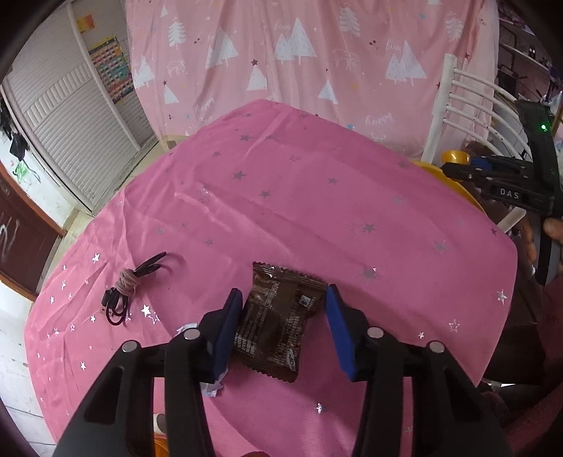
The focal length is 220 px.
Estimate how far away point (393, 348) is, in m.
0.066
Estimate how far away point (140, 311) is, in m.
0.133
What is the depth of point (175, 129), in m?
1.198
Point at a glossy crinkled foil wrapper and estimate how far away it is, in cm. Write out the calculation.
Position in the image: (277, 323)
Edges: (242, 312), (304, 330)
Apparent size = √((304 - 242)² + (330 - 312)²) = 65 px
Real size ≈ 3.4 cm
Distance from the camera = focal length × real size / apparent size = 220 × 3.4 / 65 = 11.5 cm
